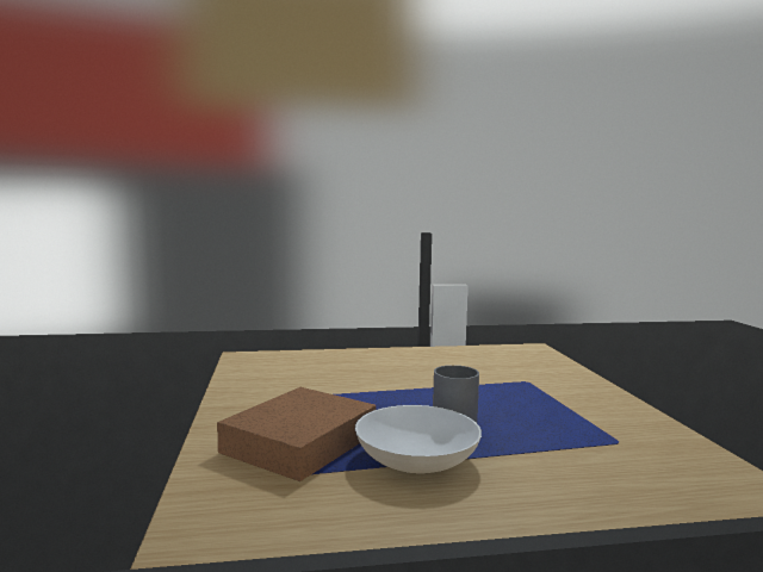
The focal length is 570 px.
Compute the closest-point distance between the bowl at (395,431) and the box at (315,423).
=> 0.9 cm
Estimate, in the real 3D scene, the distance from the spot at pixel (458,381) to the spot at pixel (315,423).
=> 24.5 cm
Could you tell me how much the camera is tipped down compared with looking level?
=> 9°
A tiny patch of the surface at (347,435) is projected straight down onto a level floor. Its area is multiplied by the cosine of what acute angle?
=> 90°
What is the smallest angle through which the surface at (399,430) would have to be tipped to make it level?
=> 39°
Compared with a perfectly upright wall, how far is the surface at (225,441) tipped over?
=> 0°
